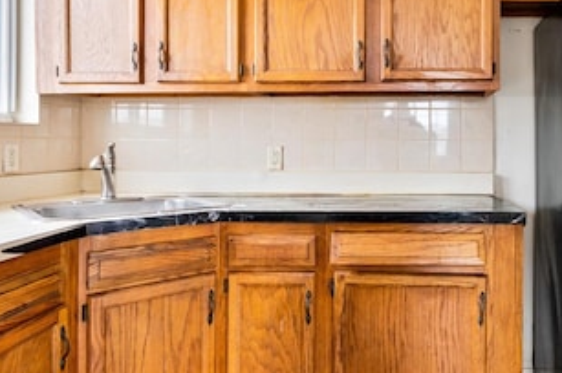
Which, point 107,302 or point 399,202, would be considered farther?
point 399,202

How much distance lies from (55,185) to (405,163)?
1.55 metres

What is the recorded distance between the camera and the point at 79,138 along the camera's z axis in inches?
115

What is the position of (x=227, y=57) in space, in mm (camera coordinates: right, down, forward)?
(-201, -534, 2444)

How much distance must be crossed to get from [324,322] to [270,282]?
0.24 meters

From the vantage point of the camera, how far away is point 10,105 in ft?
8.73

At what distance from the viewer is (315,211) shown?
6.73ft

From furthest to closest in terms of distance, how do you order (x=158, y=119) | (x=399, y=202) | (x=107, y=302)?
(x=158, y=119) → (x=399, y=202) → (x=107, y=302)

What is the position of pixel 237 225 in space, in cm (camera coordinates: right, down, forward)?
(-14, 14, 213)

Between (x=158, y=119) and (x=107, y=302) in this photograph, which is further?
(x=158, y=119)

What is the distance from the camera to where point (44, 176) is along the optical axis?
270 cm

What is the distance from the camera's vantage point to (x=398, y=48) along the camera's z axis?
7.48 ft

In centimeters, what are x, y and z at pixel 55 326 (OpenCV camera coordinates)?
(-62, 40, 180)

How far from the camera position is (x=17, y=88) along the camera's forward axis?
2.68 meters

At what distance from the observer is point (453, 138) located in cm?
258

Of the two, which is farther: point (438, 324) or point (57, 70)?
point (57, 70)

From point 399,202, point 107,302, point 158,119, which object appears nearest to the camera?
point 107,302

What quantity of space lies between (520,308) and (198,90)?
5.09 feet

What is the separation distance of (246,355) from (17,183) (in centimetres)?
119

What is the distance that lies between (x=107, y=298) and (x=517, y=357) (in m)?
1.38

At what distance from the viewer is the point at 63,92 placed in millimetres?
2615

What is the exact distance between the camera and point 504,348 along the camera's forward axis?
1.93 m

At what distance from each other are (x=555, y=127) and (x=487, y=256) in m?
0.60
